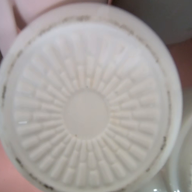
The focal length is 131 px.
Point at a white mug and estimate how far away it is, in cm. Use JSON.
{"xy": [88, 110], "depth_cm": 5.4}
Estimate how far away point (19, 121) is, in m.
0.054
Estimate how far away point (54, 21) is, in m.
0.051
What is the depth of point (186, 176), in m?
0.066
